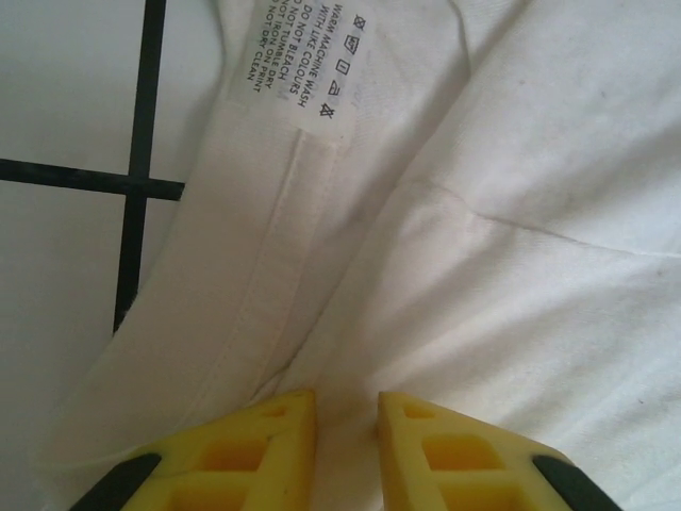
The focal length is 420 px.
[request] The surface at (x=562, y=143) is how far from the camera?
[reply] 12.1 centimetres
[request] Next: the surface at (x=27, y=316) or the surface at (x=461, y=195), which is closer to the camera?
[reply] the surface at (x=27, y=316)
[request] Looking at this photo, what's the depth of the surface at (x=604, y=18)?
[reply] 12.2 centimetres
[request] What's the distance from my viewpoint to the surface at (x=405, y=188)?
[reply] 10.8 centimetres
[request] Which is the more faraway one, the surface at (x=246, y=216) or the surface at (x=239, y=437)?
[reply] the surface at (x=246, y=216)
